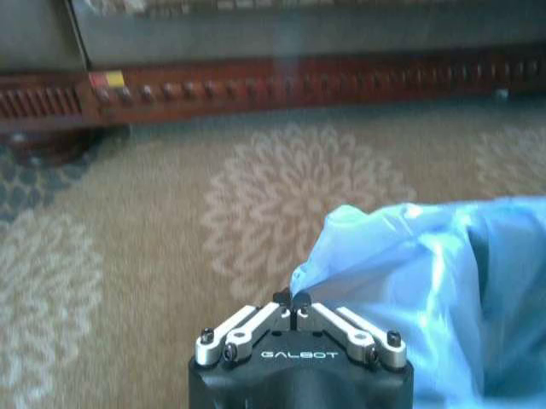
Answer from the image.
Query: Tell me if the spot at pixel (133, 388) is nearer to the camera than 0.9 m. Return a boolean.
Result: True
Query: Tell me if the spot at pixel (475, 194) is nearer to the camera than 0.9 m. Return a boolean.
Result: True
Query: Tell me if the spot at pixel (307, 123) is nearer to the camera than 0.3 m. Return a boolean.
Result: False
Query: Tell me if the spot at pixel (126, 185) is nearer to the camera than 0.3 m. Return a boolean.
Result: False
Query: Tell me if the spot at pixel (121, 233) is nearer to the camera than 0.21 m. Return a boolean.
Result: False
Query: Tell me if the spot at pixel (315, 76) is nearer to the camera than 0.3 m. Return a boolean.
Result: False
